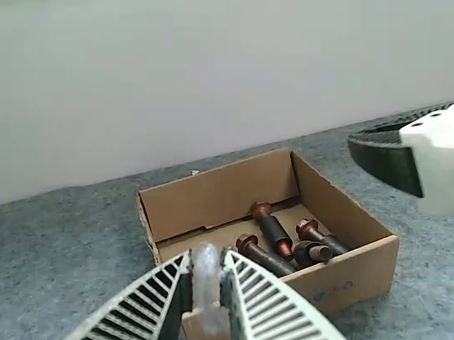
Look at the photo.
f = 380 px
Give your best guess for how wide the bare copper bolt at (276, 235) is.
Answer: 17 millimeters
how far away is the bare copper bolt at (276, 235) from the box at (190, 211)
Answer: 84 millimeters
